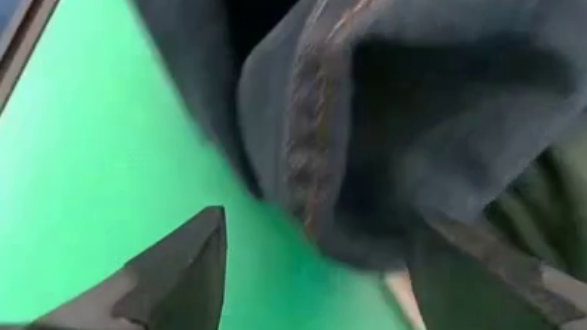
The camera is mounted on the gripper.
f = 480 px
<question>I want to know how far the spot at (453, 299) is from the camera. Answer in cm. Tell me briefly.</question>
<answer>Looks like 8.6 centimeters.</answer>
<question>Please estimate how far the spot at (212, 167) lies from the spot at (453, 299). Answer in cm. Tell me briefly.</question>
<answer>Close to 15.4 centimeters.</answer>
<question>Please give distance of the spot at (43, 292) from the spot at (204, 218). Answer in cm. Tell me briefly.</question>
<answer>Straight line: 15.4 centimeters.</answer>
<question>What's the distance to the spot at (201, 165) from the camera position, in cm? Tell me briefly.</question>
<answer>Roughly 22.4 centimeters.</answer>
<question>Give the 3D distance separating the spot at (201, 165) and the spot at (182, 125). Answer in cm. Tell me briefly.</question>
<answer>2.3 centimeters</answer>
